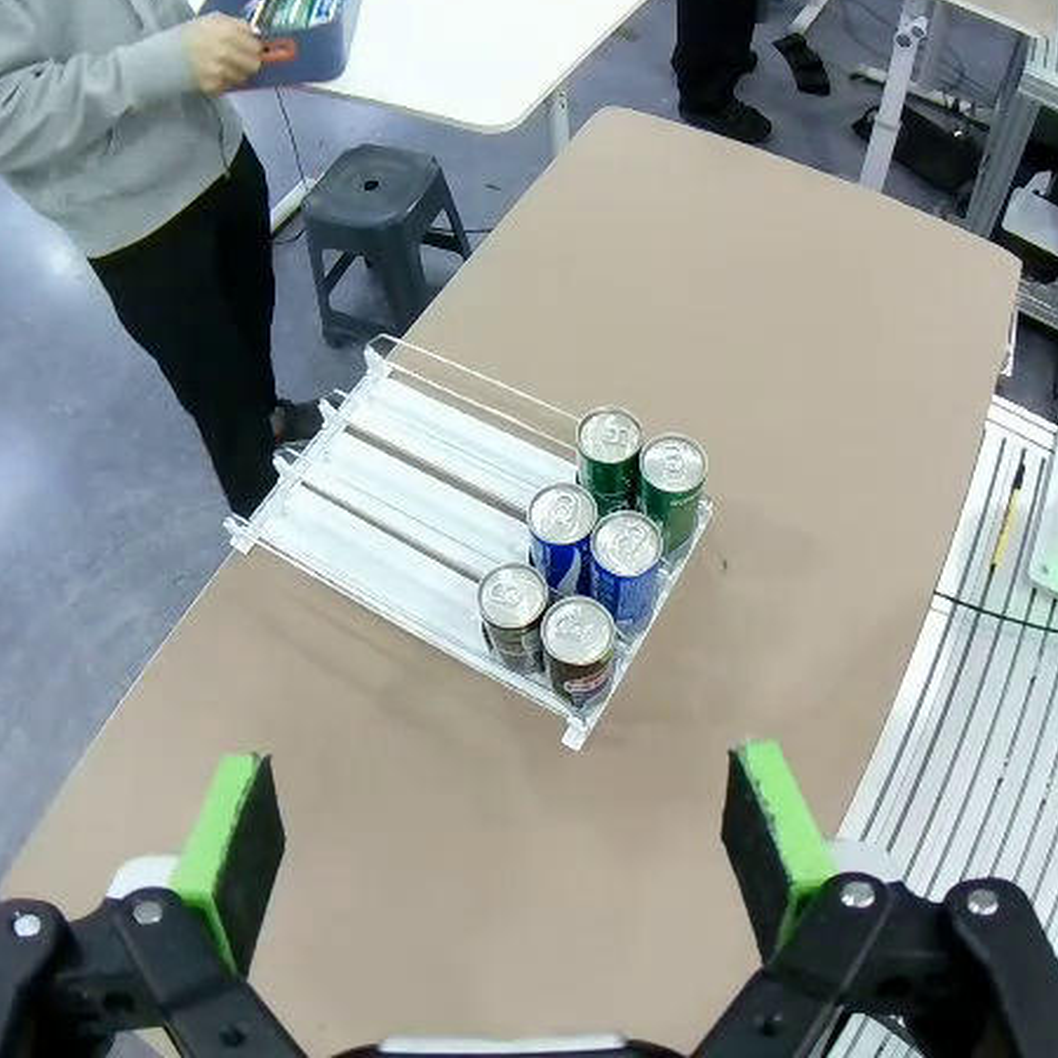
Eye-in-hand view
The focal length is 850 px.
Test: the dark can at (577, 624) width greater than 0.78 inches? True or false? true
